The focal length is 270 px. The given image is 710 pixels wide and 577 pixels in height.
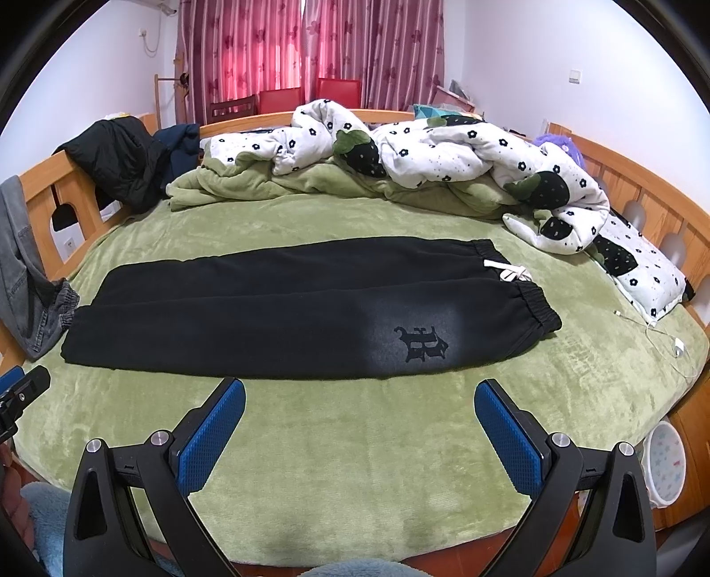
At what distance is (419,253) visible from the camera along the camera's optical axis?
1.770 feet

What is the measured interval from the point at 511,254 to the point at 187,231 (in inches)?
34.70

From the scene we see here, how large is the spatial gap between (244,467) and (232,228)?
592 mm

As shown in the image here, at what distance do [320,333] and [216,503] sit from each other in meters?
0.259

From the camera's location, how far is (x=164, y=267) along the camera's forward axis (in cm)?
49.0

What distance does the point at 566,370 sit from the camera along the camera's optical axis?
1.115 feet

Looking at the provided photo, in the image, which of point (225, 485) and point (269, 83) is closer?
point (225, 485)

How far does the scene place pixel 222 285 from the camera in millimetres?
467

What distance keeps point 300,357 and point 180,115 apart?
281.4 cm

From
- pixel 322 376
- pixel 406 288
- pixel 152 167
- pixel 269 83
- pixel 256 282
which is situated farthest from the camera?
pixel 269 83

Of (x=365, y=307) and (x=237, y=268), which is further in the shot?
(x=237, y=268)

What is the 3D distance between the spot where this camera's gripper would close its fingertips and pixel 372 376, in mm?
221

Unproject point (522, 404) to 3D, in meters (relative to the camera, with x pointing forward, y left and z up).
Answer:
(0.304, -0.219, -0.139)

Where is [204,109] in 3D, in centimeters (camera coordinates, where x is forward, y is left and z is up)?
(169.1, 139.3, 171.7)

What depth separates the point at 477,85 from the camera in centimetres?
162.5

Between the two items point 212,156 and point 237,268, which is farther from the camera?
point 212,156

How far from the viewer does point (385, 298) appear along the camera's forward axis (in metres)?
0.408

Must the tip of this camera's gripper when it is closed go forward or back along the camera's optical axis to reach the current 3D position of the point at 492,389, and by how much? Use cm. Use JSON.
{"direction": "back", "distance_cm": 3.3}

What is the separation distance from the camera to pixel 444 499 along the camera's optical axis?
8.92 inches

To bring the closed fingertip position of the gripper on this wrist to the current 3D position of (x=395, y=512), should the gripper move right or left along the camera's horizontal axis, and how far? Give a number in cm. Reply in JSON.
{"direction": "right", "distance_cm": 3.5}

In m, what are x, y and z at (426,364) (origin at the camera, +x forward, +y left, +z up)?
(0.345, -0.086, -0.081)

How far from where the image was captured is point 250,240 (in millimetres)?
603

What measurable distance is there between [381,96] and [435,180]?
1.969 metres

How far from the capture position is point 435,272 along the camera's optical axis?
500 millimetres

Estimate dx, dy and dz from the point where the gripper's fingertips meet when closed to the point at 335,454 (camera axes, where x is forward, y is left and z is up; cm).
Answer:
(13.7, 2.8, -13.1)

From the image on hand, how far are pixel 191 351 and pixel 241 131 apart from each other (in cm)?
98.8

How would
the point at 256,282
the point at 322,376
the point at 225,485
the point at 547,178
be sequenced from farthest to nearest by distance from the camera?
the point at 547,178, the point at 256,282, the point at 322,376, the point at 225,485
